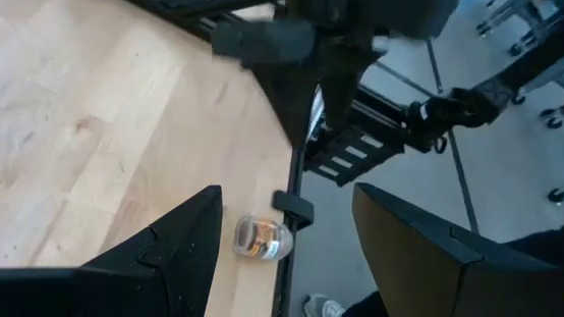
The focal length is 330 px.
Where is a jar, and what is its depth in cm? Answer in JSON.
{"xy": [261, 236], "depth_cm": 35.0}
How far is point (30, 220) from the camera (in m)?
0.291
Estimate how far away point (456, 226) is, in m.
0.073
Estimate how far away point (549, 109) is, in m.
3.639
